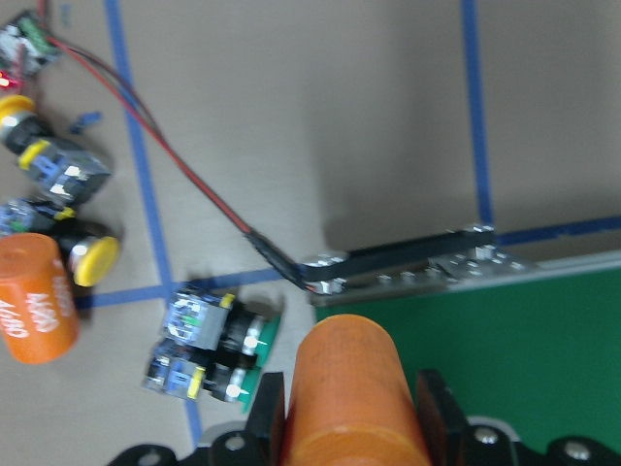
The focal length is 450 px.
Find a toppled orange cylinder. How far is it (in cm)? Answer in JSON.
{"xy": [40, 324], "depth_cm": 29.8}
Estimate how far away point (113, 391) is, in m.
0.359
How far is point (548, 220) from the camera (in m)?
0.329
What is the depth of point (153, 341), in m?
0.353
